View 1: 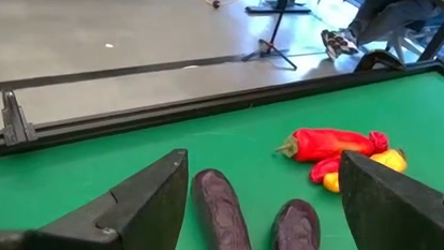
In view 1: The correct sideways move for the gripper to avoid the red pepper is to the left.
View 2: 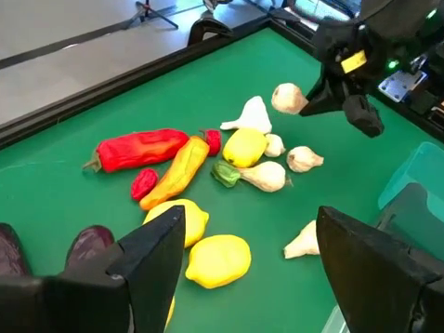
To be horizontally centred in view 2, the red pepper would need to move right.
